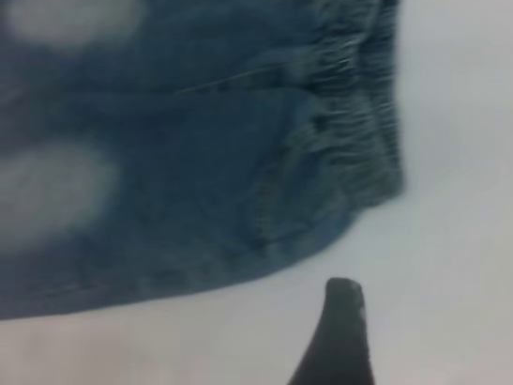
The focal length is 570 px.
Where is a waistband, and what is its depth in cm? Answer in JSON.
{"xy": [365, 104], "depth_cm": 50.7}
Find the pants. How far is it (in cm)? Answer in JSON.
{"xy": [188, 121], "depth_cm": 53.6}
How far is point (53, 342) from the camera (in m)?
0.502
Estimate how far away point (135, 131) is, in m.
0.547
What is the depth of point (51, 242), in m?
0.520
